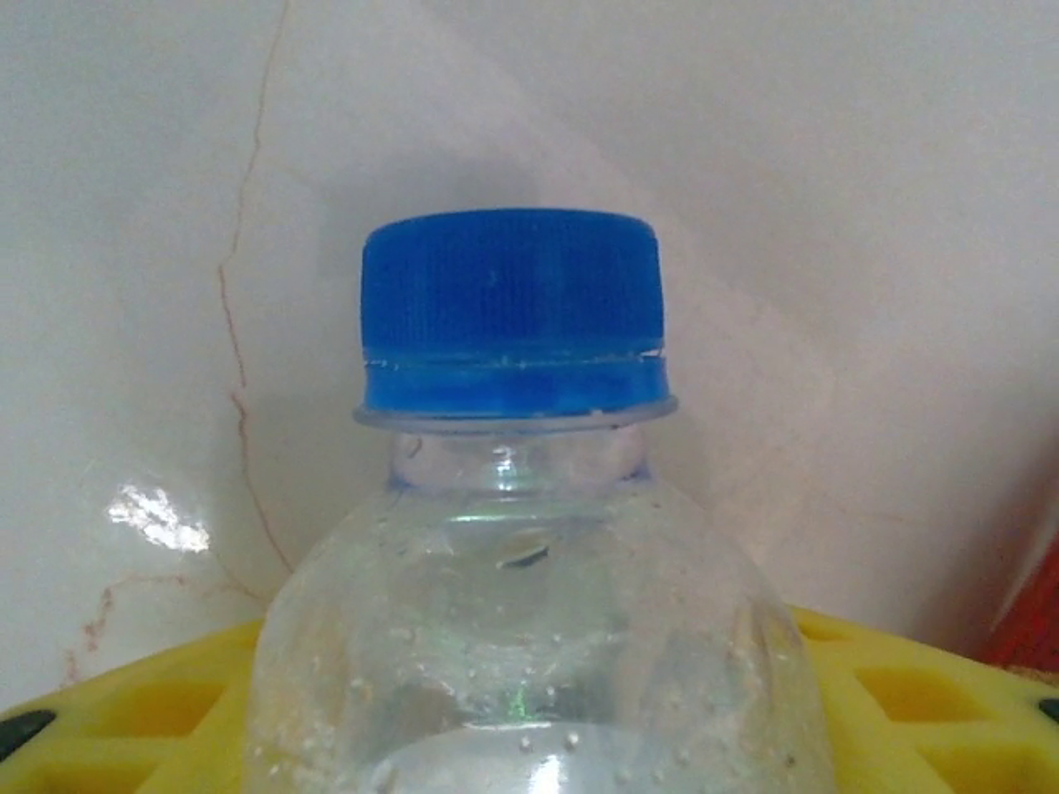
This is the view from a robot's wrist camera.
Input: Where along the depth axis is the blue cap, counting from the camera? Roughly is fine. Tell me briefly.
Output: It's 7cm away.
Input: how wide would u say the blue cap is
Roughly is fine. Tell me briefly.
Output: It's about 2cm across.
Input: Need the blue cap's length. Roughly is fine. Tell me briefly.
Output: About 4cm.
